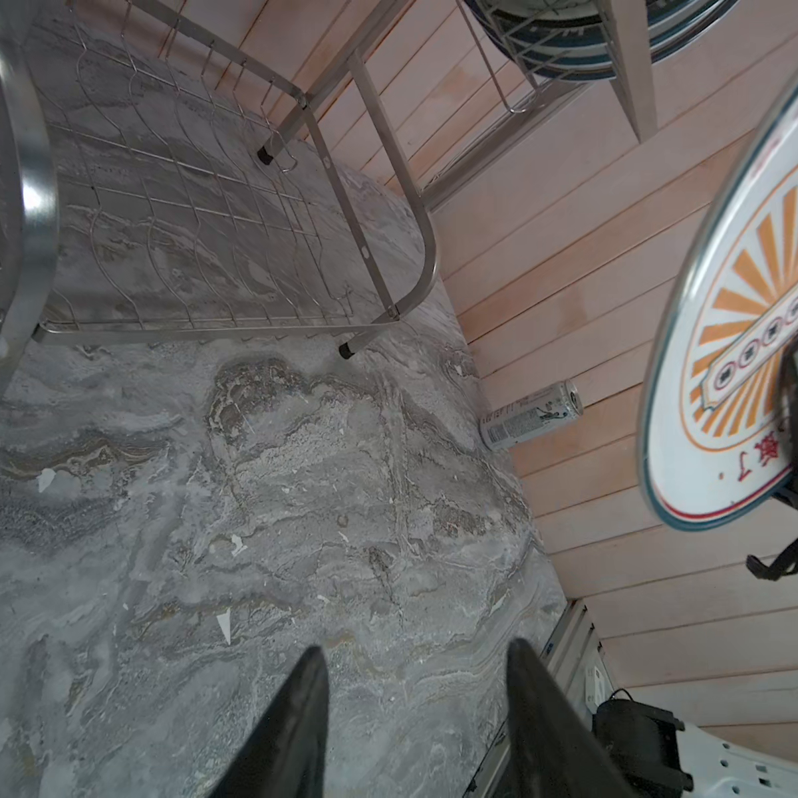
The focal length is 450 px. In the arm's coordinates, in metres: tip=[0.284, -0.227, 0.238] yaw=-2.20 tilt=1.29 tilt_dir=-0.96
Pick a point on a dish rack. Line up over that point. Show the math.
Dish rack: pixel (161, 228)
Spot straight below the gripper: (52, 743)
Gap right in the picture ≈ -0.066 m (measured parallel to the ground, though from here the point appears right of the landing spot)
Gap up in the picture ≈ 0.322 m
Picture right, in the arm's axes = (cos(yaw), sin(yaw)) = (cos(-2.20), sin(-2.20)) = (-0.589, -0.808)
Picture up, in the arm's axes = (-sin(yaw), cos(yaw)) = (0.808, -0.589)
Move = gap right × picture right + gap up × picture up = -0.066 × (-0.589, -0.808) + 0.322 × (0.808, -0.589) = (0.299, -0.136) m
New position = tip + move = (0.284, -0.227) + (0.299, -0.136) = (0.583, -0.363) m
Distance to move = √(0.299² + (-0.136)²) = 0.328 m
Lined up before moving (within 0.02 m)? 0.328 ≥ 0.02, so no
